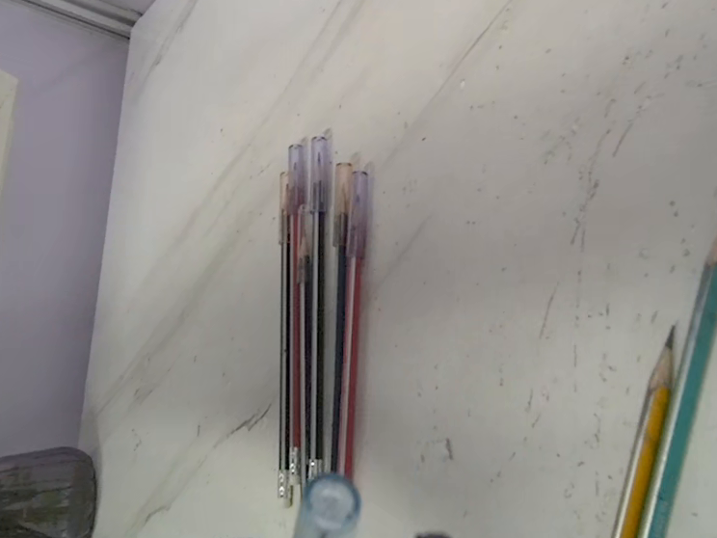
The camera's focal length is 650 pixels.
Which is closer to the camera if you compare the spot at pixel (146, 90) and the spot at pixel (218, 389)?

the spot at pixel (218, 389)

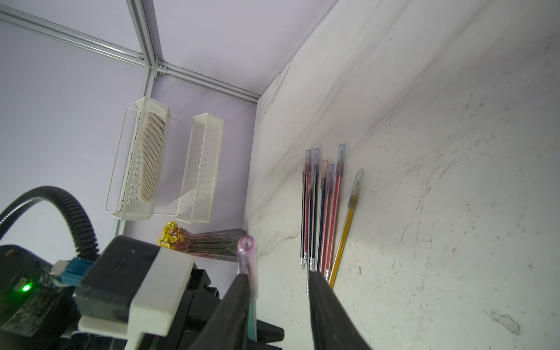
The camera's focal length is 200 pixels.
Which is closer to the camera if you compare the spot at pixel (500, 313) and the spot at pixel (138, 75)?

the spot at pixel (500, 313)

